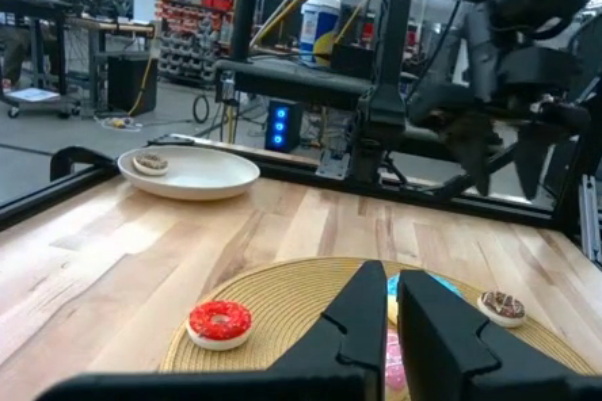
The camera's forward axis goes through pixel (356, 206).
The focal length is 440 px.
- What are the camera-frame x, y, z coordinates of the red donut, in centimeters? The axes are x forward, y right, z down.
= 33.1, -10.4, 8.8
